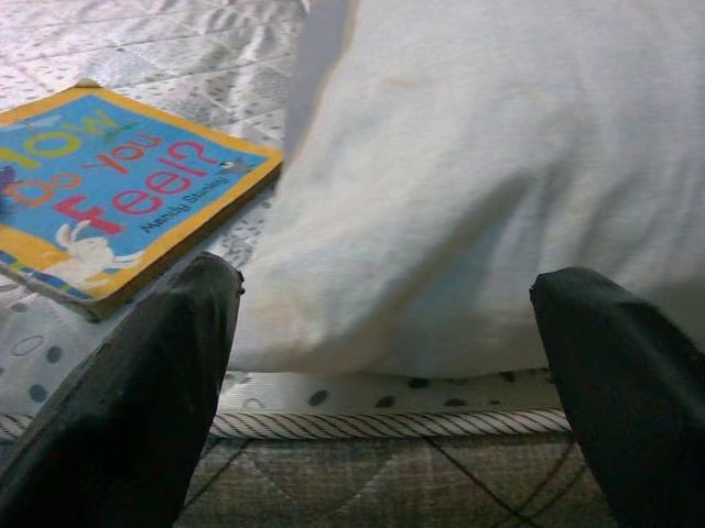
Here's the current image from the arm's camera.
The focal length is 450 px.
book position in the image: (111, 187)
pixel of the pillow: (485, 187)
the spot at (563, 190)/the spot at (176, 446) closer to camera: the spot at (176, 446)
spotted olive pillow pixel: spotted olive pillow not visible
